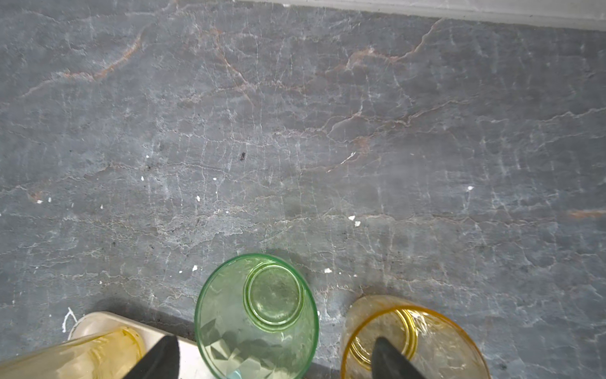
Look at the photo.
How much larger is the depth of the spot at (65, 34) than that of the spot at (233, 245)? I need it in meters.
0.052 m
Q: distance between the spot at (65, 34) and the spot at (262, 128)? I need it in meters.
0.294 m
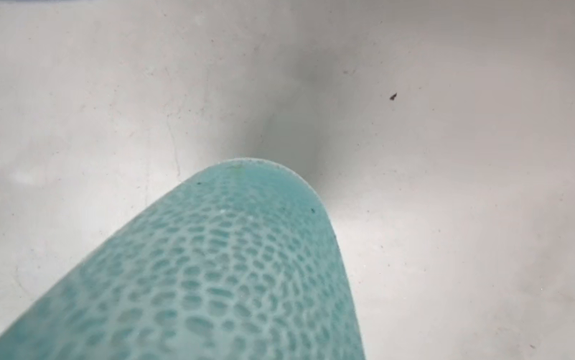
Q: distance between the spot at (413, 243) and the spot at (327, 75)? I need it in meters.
0.078 m
